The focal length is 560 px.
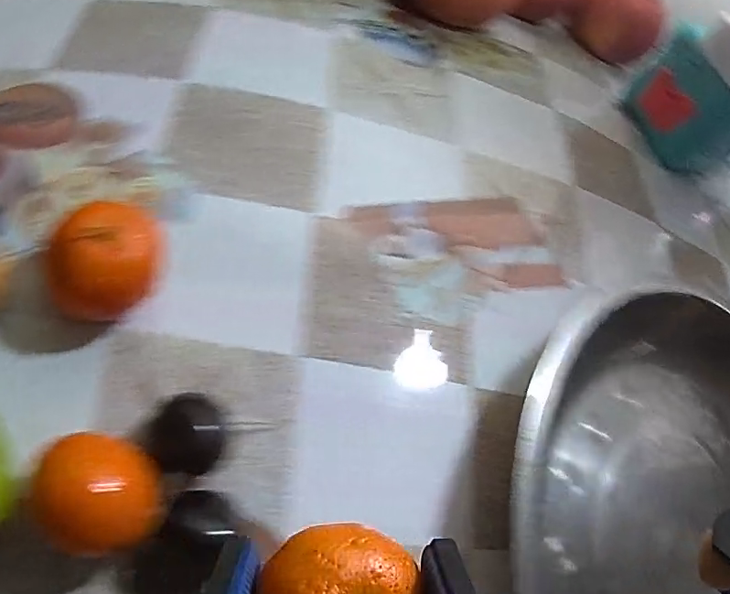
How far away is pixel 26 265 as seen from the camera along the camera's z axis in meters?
0.177

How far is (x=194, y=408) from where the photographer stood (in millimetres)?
155

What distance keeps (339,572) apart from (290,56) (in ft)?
0.794

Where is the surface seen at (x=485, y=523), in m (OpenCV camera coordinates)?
(0.045, 0.080, 0.188)

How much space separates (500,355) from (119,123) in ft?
0.612

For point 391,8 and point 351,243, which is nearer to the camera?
point 351,243

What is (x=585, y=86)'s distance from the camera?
35.1 centimetres

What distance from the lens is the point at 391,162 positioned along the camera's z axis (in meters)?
0.250

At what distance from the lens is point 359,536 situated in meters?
0.106

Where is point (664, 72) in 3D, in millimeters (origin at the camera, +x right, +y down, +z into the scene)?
(200, -160, 321)

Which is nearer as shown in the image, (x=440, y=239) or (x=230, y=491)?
(x=230, y=491)

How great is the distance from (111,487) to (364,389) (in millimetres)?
96

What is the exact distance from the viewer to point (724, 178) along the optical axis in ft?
1.247

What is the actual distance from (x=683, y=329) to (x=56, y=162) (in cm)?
29.1

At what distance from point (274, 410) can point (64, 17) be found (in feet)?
0.757

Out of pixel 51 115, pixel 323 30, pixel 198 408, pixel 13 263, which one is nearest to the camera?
pixel 198 408

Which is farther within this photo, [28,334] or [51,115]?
[51,115]

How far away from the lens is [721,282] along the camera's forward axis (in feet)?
1.011

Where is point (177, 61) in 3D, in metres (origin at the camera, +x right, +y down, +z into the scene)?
(-0.085, -0.115, 0.241)

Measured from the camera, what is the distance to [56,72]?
219 millimetres

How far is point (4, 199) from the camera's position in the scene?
18.6cm

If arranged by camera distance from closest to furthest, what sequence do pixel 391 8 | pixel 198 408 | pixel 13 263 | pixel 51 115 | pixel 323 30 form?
1. pixel 198 408
2. pixel 13 263
3. pixel 51 115
4. pixel 323 30
5. pixel 391 8

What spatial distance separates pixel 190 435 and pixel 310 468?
0.045 metres
